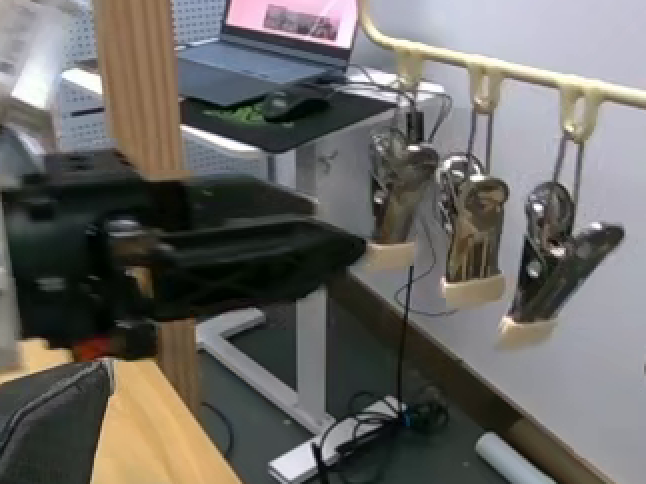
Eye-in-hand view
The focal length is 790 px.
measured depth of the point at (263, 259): 9.7 in
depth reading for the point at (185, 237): 9.4 in
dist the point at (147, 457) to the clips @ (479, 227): 11.1 in
